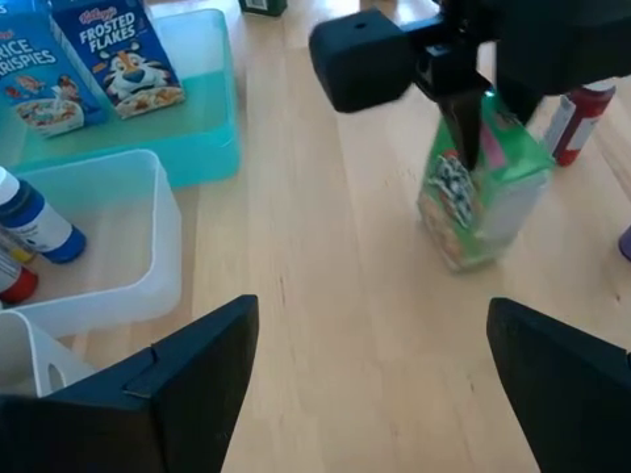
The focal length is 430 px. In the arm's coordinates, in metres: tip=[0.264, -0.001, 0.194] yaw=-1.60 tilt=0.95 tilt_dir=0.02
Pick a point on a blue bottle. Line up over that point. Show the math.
Blue bottle: pixel (17, 208)
Spot straight below the gripper: (371, 443)
Offset right in the image ≈ -0.250 m
Offset up in the image ≈ 0.147 m
Image right, in the arm's axes = (cos(yaw), sin(yaw)) = (cos(-1.60), sin(-1.60)) = (-0.029, -1.000)
Image up, in the arm's axes = (-sin(yaw), cos(yaw)) = (1.000, -0.029)
Move = offset right × image right + offset up × image up = -0.250 × (-0.029, -1.000) + 0.147 × (1.000, -0.029) = (0.154, 0.246) m
Target = tip + move = (0.264, -0.001) + (0.154, 0.246) = (0.418, 0.245) m
Distance to move = √(0.154² + 0.246²) = 0.290 m
Already lined up (within 0.02 m)? 0.290 ≥ 0.02, so no
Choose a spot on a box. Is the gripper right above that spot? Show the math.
Box: pixel (105, 25)
Spot straight below the gripper: (371, 443)
Offset right in the image ≈ -0.220 m
Offset up in the image ≈ 0.324 m
Image right, in the arm's axes = (cos(yaw), sin(yaw)) = (cos(-1.60), sin(-1.60)) = (-0.029, -1.000)
Image up, in the arm's axes = (-sin(yaw), cos(yaw)) = (1.000, -0.029)
Move = offset right × image right + offset up × image up = -0.220 × (-0.029, -1.000) + 0.324 × (1.000, -0.029) = (0.330, 0.211) m
Target = tip + move = (0.264, -0.001) + (0.330, 0.211) = (0.594, 0.210) m
Distance to move = √(0.330² + 0.211²) = 0.392 m
Lined up (within 0.02 m)? 0.392 ≥ 0.02, so no
